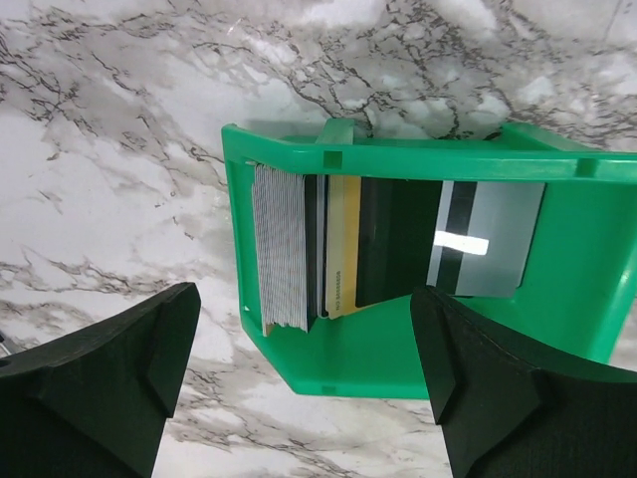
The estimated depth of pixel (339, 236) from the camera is 20.2 centimeters.
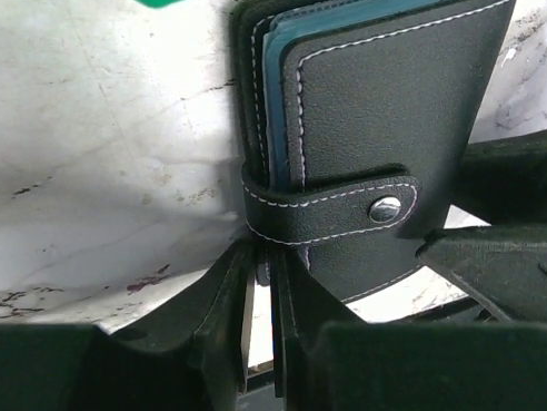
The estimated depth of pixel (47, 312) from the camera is 12.4 centimeters.
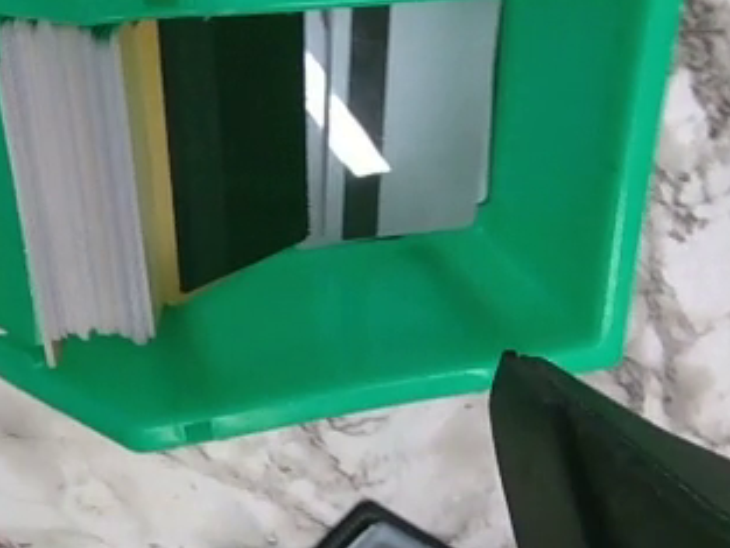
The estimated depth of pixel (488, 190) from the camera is 31.5 centimeters.
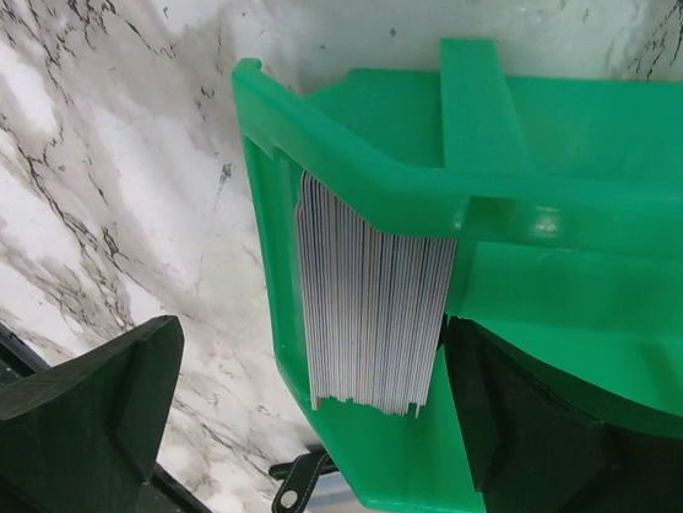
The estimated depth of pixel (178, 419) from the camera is 29.3 centimeters.
